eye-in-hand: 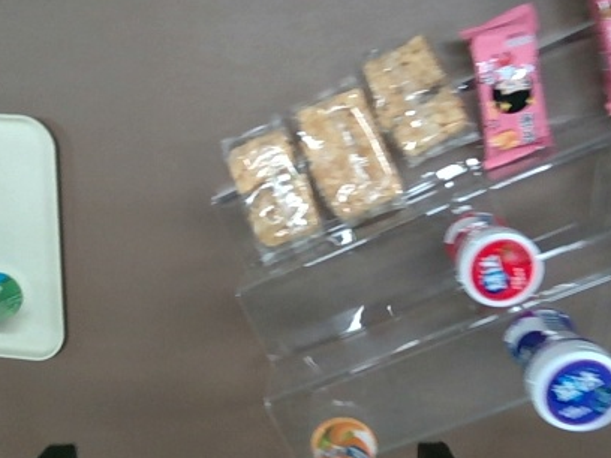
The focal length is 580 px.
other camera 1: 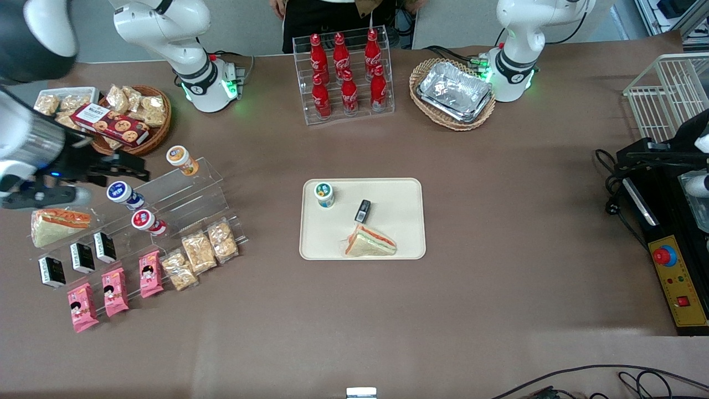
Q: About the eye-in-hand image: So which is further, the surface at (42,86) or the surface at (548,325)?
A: The surface at (42,86)
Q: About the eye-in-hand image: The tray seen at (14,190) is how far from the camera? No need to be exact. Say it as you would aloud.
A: Five hundred ninety-seven millimetres
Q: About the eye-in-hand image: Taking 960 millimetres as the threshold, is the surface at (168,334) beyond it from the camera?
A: No
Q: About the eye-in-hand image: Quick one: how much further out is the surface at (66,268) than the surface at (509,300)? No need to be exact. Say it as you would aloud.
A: Two hundred three millimetres
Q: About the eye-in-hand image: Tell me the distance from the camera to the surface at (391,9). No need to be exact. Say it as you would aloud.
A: Five hundred thirty-six millimetres
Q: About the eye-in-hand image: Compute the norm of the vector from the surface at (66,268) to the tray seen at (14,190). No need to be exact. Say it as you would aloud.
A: Ninety-seven millimetres
